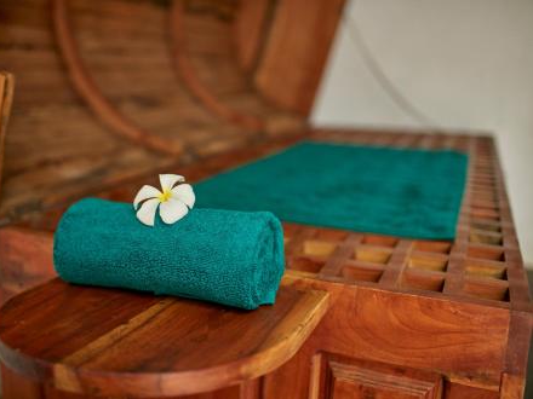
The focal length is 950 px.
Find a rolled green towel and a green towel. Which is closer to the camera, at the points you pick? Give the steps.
Rolled green towel: pixel (172, 252), depth ≈ 114.2 cm
Green towel: pixel (349, 189), depth ≈ 183.1 cm
Depths: 114.2 < 183.1
Closer: rolled green towel
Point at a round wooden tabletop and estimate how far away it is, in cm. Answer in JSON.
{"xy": [148, 340], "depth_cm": 106.0}
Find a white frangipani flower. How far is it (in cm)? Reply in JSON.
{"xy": [164, 200], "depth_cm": 118.7}
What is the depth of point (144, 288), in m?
1.172
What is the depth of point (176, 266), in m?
1.136
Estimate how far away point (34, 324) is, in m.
1.103
